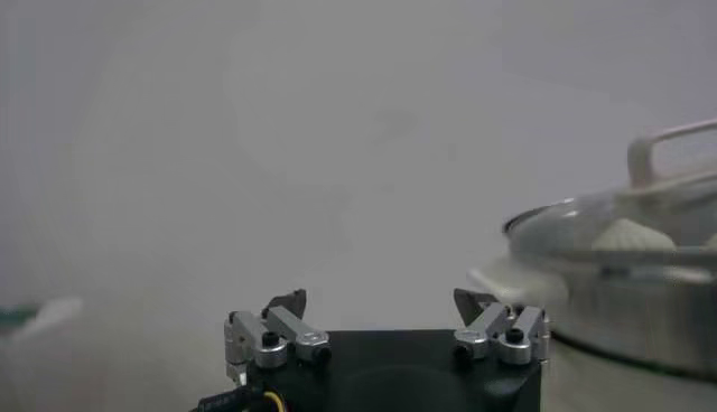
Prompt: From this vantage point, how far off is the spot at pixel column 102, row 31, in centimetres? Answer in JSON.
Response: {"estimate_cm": 54.9}

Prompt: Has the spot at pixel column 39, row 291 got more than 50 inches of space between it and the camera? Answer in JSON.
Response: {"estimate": false}

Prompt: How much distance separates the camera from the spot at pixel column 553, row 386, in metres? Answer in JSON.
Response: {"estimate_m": 0.276}

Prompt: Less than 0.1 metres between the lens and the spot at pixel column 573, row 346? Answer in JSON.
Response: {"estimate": false}

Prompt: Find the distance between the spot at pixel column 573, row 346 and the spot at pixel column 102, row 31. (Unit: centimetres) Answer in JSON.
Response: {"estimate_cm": 71.3}

